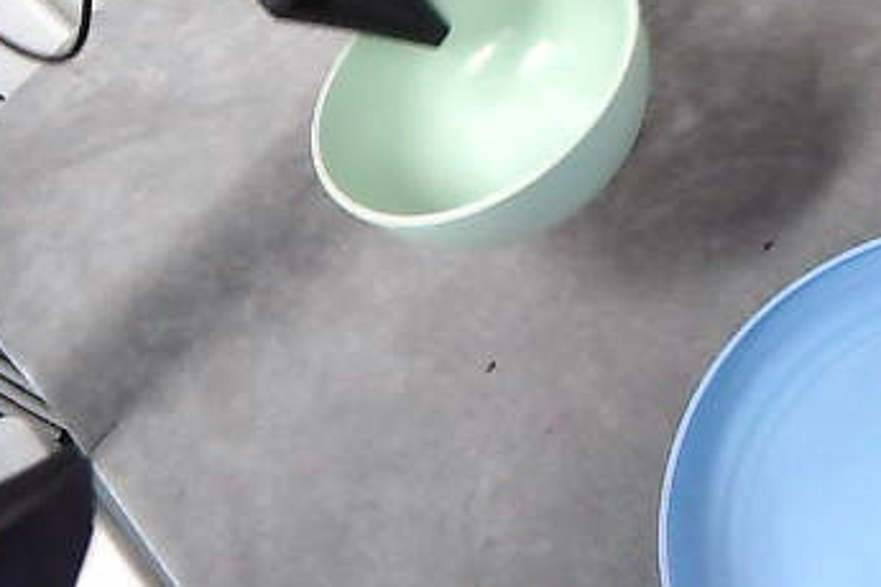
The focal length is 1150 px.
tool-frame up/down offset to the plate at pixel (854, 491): Down by 14.5 centimetres
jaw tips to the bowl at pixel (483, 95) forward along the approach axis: 35.2 centimetres
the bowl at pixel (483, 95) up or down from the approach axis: Down
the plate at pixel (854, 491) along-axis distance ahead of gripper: 20.4 centimetres
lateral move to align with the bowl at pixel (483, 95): Left by 1.3 centimetres
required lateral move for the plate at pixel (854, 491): Right
